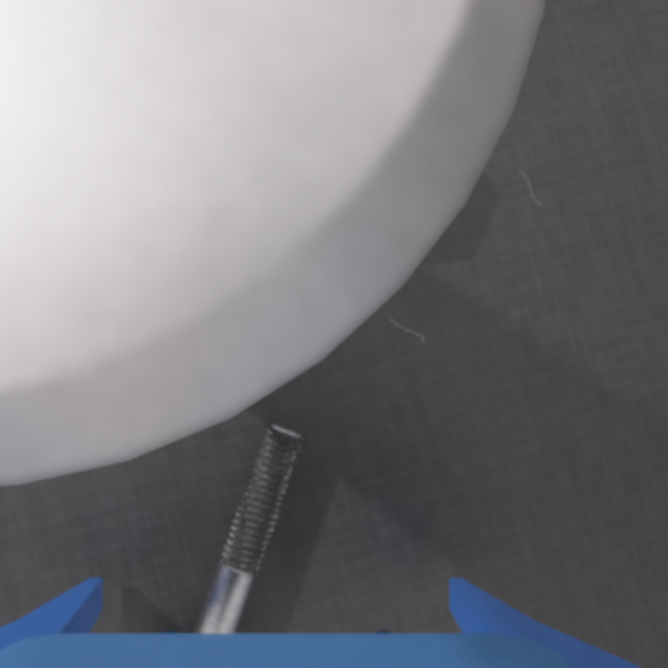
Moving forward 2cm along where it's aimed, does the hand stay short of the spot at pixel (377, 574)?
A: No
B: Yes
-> A
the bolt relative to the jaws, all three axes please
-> 0.6cm left, 1.7cm up and 0.7cm back
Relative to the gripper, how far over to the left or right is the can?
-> 0.6cm left
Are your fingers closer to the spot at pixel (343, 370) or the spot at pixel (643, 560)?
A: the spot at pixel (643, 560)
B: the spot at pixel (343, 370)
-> B
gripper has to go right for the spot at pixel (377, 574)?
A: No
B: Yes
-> B
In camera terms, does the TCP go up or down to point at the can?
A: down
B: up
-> B
